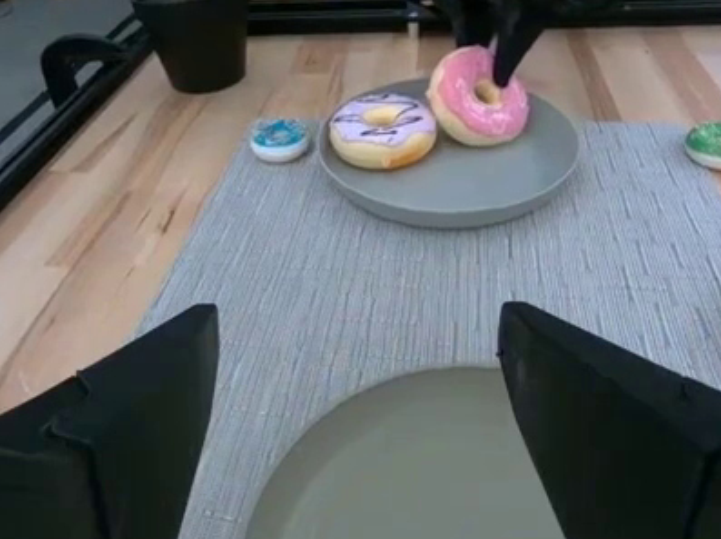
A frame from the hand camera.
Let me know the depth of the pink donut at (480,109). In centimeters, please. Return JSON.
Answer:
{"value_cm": 45}
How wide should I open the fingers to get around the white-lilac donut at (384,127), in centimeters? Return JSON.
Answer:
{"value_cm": 8}
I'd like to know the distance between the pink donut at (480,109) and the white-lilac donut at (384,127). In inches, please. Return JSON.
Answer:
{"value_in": 3}
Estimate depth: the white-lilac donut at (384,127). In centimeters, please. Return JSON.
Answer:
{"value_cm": 45}
